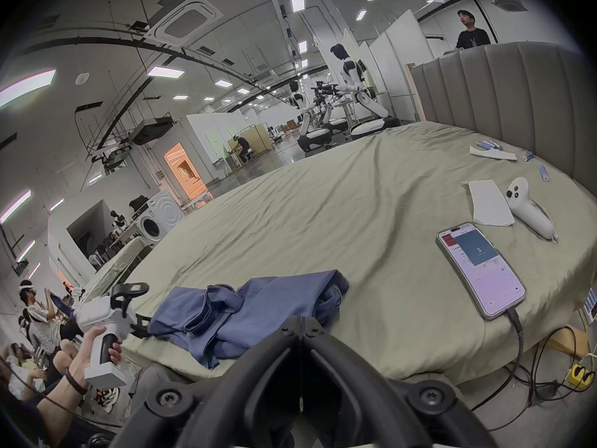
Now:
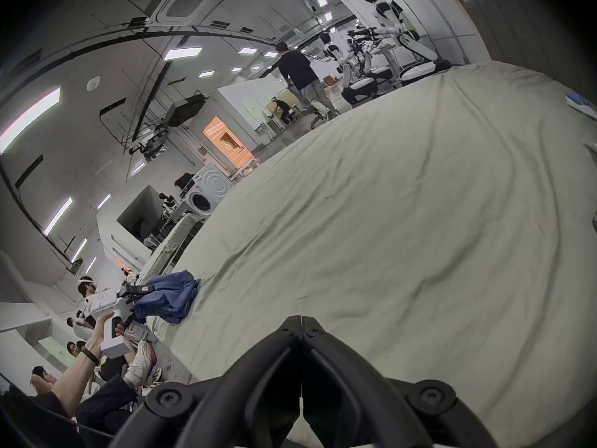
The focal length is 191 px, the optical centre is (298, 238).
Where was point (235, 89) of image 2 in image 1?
[203, 119]
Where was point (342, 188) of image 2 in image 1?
[262, 228]
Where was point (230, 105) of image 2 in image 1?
[194, 134]
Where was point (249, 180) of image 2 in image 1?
[201, 212]
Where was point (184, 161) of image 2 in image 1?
[140, 182]
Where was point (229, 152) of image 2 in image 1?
[185, 181]
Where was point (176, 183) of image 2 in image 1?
[131, 203]
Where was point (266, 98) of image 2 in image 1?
[229, 133]
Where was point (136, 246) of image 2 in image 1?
[81, 261]
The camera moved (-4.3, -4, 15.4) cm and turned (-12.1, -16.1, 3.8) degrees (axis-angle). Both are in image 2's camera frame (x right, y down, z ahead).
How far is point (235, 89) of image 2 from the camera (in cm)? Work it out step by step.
Same point in image 1: (203, 119)
Lens distortion: too large to triangulate
Depth by eye ≈ 596.7 cm
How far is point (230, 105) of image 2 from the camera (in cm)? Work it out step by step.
Same point in image 1: (194, 134)
Lens distortion: too large to triangulate
Depth by eye ≈ 577.8 cm
